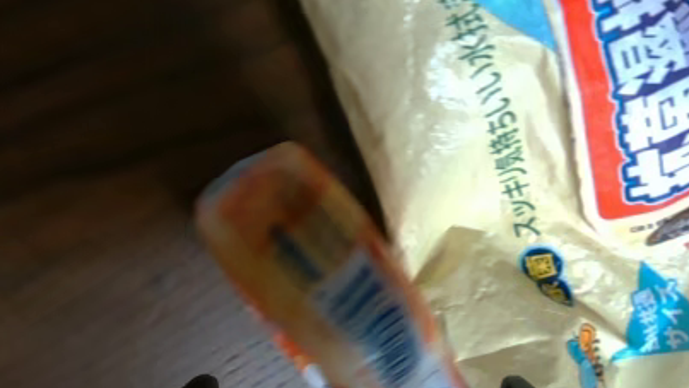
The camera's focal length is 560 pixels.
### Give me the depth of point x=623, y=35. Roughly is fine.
12 centimetres.

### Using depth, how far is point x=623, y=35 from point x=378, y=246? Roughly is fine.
7 centimetres.

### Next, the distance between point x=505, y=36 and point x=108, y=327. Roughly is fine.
13 centimetres.

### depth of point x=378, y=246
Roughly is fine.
12 centimetres.

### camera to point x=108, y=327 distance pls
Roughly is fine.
15 centimetres.

